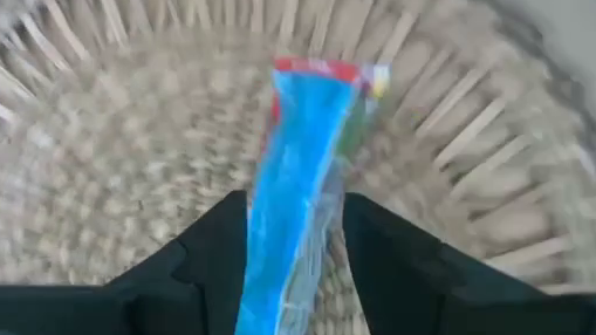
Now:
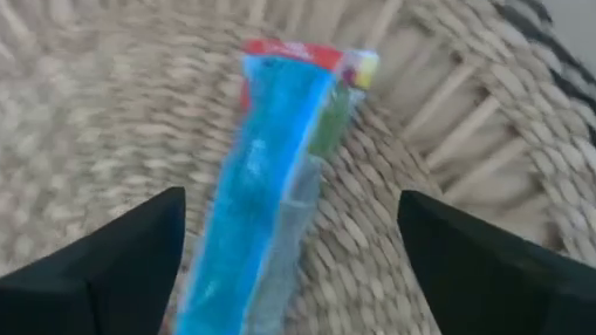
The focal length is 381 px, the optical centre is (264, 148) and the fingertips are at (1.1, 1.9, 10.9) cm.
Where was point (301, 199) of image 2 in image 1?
[328, 194]
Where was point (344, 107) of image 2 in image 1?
[363, 115]
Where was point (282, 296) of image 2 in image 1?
[314, 277]
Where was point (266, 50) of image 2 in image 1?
[295, 65]
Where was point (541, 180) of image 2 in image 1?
[538, 175]
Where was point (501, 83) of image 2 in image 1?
[502, 91]
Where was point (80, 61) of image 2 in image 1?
[132, 77]
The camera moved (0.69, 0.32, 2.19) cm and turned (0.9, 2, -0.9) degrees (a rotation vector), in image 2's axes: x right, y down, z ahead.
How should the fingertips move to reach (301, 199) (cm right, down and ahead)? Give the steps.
Same point in image 1: (328, 194)
Lens distortion: small
Corrected for the turn = (328, 194) rotated by (-0.9, -2, 0.9) degrees = (314, 201)
Shift in x = 314 - 301 = 13 px
Pixels from centre = 314 - 264 = 50 px
Depth = (focal length * move right - pixels from centre * move ahead) / shift = (381 * 0.69 - 50 * 2.19) / 13 = (262.89 - 109.5) / 13 = 153.39 / 13 = 11.8 cm
Right of the camera = (x - centre x) * depth / focal length = (301 - 264) * 11.8 / 381 = 1.1 cm
Down from the camera = (y - centre y) * depth / focal length = (199 - 148) * 11.8 / 381 = 1.6 cm
Offset = (right, down, depth) - fingertips = (1.1, 1.6, 11.8) - (1.1, 1.9, 10.9) = (0.0, -0.3, 0.9) cm
Between the fingers? maybe
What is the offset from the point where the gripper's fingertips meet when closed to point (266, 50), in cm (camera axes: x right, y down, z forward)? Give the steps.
Same point in image 1: (295, 65)
Lens distortion: small
Corrected for the turn = (295, 65) rotated by (-0.9, -2, 0.9) degrees = (283, 72)
Shift in y = 72 - 50 = 22 px
Pixels from centre = 72 - 148 = -76 px
Depth = (focal length * move down - pixels from centre * move ahead) / shift = (381 * 0.32 - (-76) * 2.19) / 22 = (121.92 - (-166.44)) / 22 = 288.36 / 22 = 13.1 cm
Right of the camera = (x - centre x) * depth / focal length = (266 - 264) * 13.1 / 381 = 0.1 cm
Down from the camera = (y - centre y) * depth / focal length = (50 - 148) * 13.1 / 381 = -3.4 cm
Offset = (right, down, depth) - fingertips = (0.1, -3.4, 13.1) - (1.1, 1.9, 10.9) = (-1.0, -5.3, 2.2) cm
Between the fingers? no
